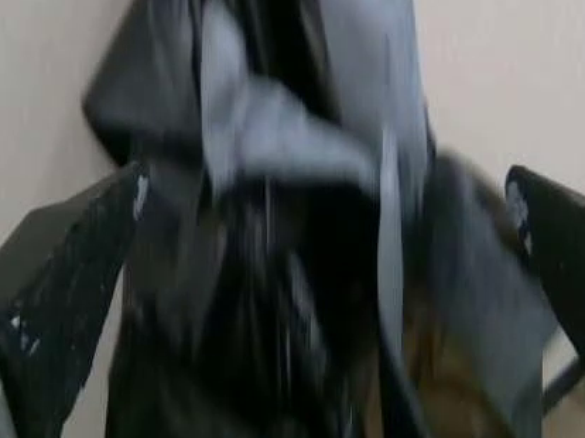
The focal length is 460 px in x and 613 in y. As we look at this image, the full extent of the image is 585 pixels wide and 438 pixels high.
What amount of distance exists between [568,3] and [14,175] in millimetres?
602

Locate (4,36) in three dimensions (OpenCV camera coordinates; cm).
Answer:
(-16.0, -7.6, 24.7)

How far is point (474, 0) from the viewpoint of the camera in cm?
45.7

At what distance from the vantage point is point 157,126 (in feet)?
0.76

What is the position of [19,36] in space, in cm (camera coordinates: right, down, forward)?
(-15.4, -7.7, 25.1)

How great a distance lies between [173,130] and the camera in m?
0.23

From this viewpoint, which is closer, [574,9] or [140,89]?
[140,89]

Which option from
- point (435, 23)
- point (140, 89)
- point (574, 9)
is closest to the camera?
point (140, 89)

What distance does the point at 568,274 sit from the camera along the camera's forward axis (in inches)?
4.01

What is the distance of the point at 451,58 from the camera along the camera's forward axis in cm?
46.4

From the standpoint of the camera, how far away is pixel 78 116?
283 mm

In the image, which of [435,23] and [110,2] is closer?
[110,2]

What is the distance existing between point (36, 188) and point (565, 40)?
0.60 metres

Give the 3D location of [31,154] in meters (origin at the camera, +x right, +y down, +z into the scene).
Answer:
(-0.159, -0.030, 0.276)

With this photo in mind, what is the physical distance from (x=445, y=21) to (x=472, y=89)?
0.08 meters

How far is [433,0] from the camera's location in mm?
425

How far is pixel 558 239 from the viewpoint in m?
0.10

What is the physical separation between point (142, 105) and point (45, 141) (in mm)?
85

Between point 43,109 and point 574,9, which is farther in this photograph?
point 574,9

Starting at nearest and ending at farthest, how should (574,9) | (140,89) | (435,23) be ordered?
(140,89), (435,23), (574,9)

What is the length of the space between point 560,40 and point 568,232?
1.842ft

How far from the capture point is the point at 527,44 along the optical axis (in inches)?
20.82

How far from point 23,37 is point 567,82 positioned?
62.5cm
